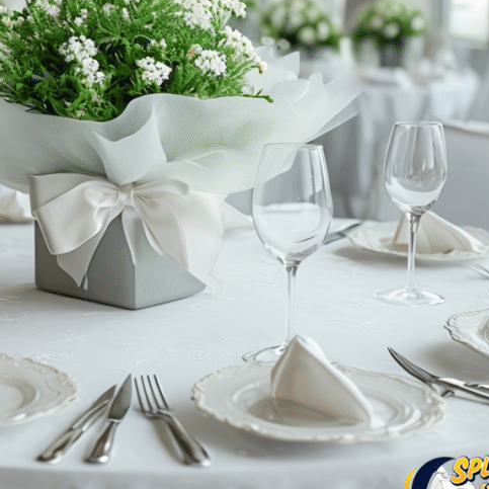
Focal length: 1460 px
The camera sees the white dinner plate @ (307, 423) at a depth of 130.3 cm.
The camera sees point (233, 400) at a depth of 134.5 cm.
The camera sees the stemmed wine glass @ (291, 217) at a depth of 142.4 cm.
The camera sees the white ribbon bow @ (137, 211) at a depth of 162.7 cm.
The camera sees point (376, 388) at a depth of 136.6 cm.
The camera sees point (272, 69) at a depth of 177.2 cm.
